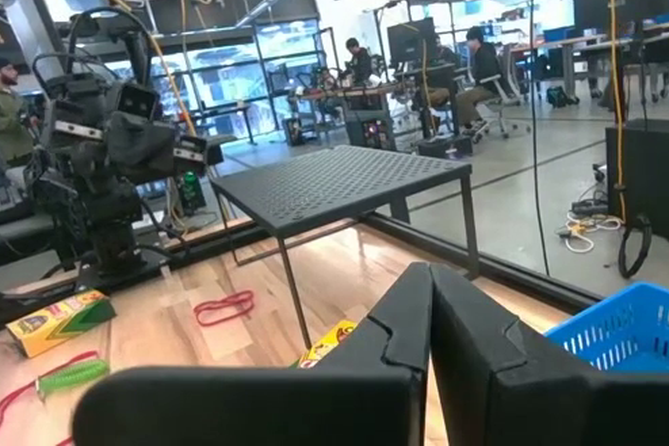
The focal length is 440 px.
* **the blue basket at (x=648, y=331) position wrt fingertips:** 18.8 cm right, 15.5 cm down, 18.8 cm forward
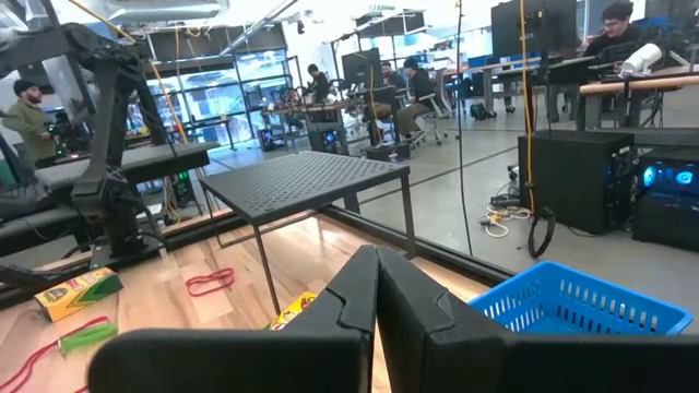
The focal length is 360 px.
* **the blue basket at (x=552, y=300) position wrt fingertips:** 18.8 cm right, 15.5 cm down, 18.8 cm forward
